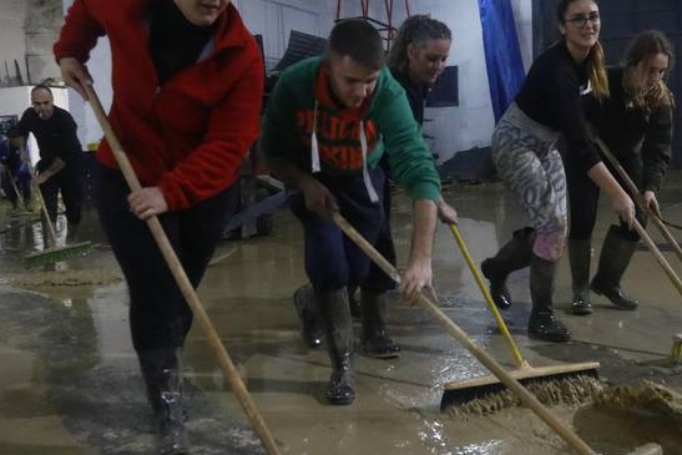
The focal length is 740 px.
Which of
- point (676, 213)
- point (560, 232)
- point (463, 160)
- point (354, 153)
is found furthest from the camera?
point (463, 160)

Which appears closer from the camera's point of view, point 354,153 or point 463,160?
point 354,153

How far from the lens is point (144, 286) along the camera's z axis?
2099mm

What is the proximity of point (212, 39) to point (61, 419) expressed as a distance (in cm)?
129

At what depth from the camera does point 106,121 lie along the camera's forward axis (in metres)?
2.06

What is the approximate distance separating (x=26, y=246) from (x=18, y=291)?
2.41 metres

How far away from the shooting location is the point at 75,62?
2282 mm

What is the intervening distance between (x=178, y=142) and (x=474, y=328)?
1.69 metres

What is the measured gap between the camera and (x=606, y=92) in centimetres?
331

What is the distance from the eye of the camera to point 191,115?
6.83ft

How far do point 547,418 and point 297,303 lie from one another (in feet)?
5.26

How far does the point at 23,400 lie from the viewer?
8.53 feet

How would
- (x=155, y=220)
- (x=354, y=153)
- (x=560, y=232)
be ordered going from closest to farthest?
(x=155, y=220) → (x=354, y=153) → (x=560, y=232)

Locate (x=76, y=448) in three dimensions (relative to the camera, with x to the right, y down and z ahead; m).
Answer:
(-0.75, 0.63, 2.17)

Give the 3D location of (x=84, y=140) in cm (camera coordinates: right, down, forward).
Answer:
(-333, -115, 993)

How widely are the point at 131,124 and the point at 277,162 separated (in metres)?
0.74

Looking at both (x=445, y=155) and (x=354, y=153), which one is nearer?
(x=354, y=153)

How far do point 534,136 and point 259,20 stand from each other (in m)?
10.0

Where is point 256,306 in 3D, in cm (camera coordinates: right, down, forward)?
(-44, 42, 401)

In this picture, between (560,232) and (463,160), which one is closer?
(560,232)

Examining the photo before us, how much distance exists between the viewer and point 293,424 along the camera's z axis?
2.26 m

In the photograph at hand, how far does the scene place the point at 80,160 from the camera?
698 cm

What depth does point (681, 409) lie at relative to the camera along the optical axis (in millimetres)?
1850
